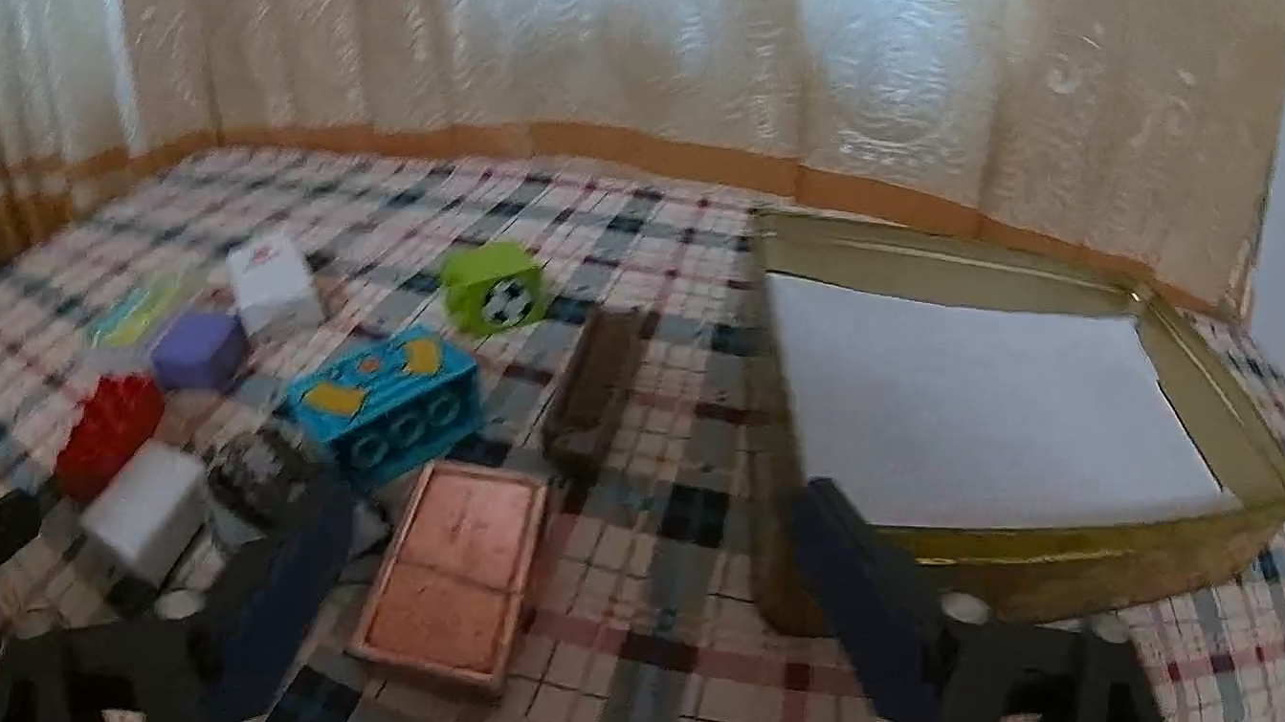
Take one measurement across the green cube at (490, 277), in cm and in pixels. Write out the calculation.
Real span ≈ 4.4 cm
Edges: (481, 244), (506, 332)
Span in pixels = sqrt((506 - 481)^2 + (332 - 244)^2) = 91 px
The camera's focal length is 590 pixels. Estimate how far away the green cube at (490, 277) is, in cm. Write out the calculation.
Depth = focal length * real span / span in pixels = 590 * 4.4 / 91 = 28.5 cm
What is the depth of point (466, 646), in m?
0.134
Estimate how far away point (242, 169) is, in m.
0.512
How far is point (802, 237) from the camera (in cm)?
28.6
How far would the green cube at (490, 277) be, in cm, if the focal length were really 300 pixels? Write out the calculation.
Depth = focal length * real span / span in pixels = 300 * 4.4 / 91 = 14.5 cm
